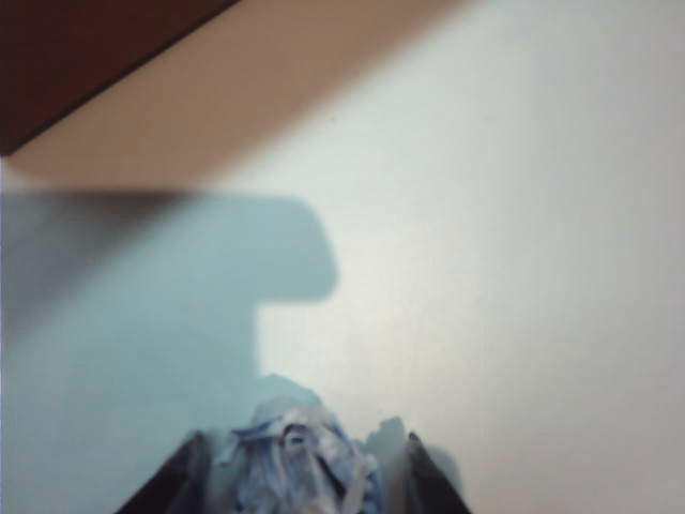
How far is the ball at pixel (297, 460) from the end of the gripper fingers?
1.0 centimetres.
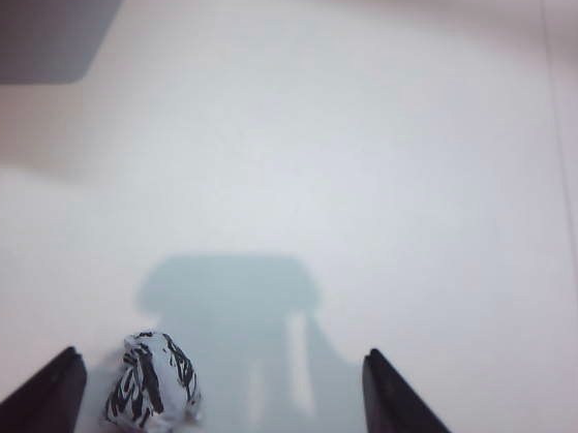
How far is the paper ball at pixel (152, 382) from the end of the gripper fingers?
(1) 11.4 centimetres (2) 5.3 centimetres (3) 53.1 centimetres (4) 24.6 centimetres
(1)
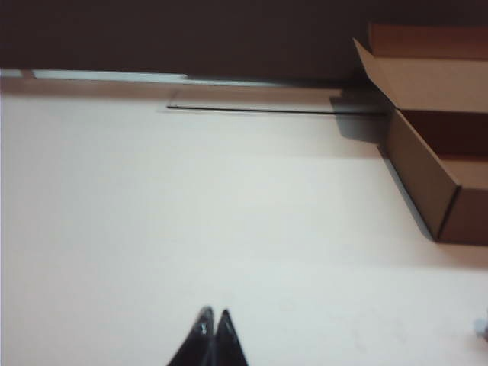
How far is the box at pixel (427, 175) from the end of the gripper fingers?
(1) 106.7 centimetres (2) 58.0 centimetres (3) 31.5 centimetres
(3)
